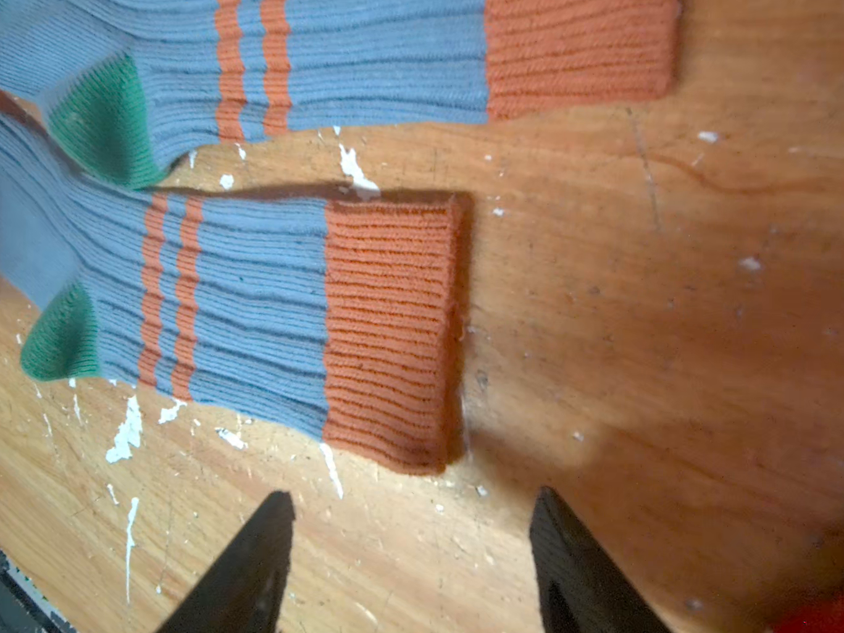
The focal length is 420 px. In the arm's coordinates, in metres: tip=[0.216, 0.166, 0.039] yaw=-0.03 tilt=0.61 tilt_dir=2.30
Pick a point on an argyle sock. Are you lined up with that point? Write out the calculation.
Argyle sock: at (271, 26)
Going straight down, the gripper lands at: (453, 465)
Gap right in the image ≈ -0.057 m
Gap up in the image ≈ 0.120 m
Image right, in the arm's axes = (cos(yaw), sin(yaw)) = (cos(-0.03), sin(-0.03)) = (1.000, -0.030)
Image up, in the arm's axes = (-sin(yaw), cos(yaw)) = (0.030, 1.000)
Move = gap right × image right + gap up × image up = -0.057 × (1.000, -0.030) + 0.120 × (0.030, 1.000) = (-0.053, 0.122) m
New position = tip + move = (0.216, 0.166) + (-0.053, 0.122) = (0.163, 0.288) m
Length of the move = √((-0.053)² + 0.122²) = 0.133 m
Lined up (within 0.02 m)? 0.133 ≥ 0.02, so no
